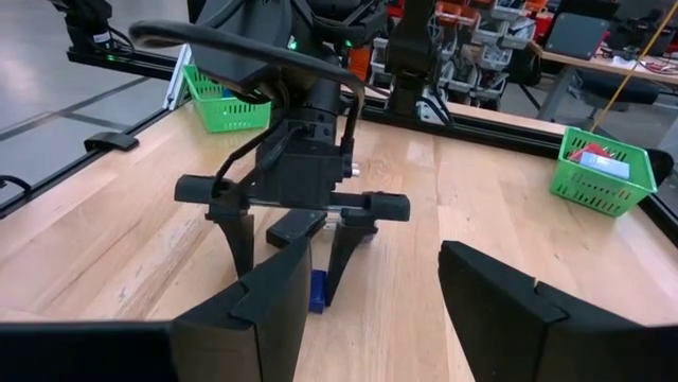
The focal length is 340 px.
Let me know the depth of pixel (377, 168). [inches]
19.0 inches.
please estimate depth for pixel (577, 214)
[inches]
17.9 inches.
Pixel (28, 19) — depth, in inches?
133.6 inches.
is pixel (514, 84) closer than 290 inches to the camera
Yes.
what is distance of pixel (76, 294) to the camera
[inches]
10.5 inches.
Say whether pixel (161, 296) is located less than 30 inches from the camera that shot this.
Yes.
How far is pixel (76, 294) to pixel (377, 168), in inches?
14.0 inches.
